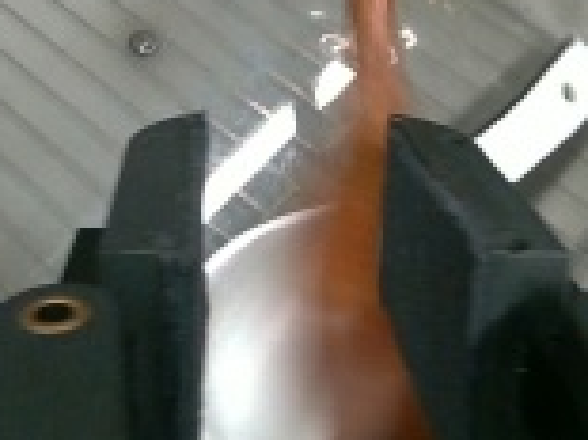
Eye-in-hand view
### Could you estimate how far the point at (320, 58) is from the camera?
Looks like 0.212 metres.

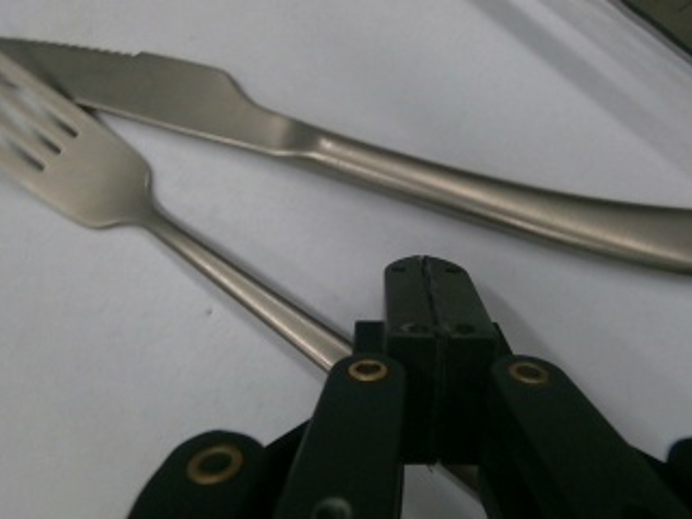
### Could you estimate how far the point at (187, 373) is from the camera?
Looks like 0.108 metres.

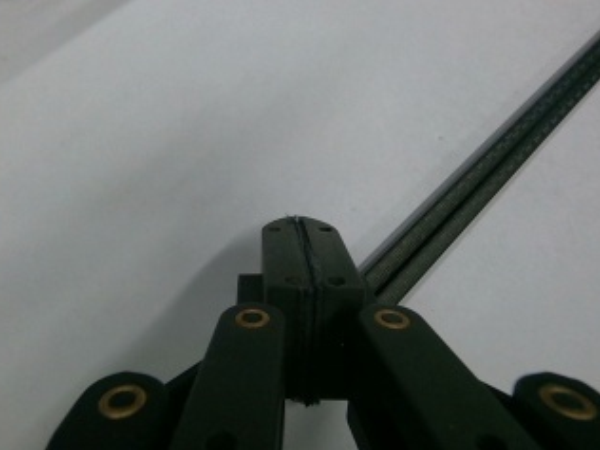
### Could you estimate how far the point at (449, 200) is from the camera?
Looks like 0.130 metres.

